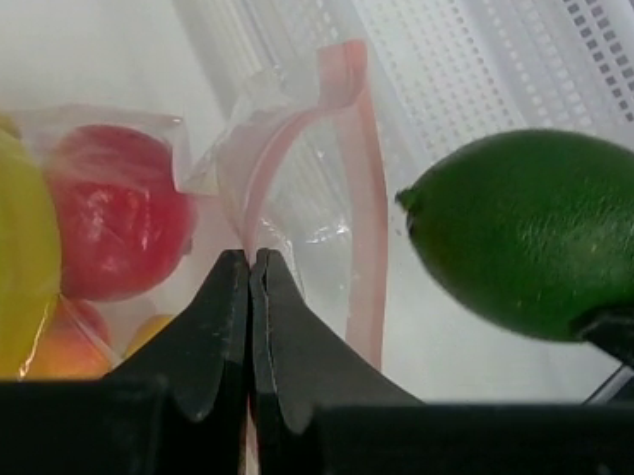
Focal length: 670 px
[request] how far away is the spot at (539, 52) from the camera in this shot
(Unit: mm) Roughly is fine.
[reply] 557 millimeters
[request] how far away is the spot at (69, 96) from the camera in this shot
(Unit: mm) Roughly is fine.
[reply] 377 millimeters
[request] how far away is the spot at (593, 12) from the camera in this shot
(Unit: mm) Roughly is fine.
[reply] 518 millimeters
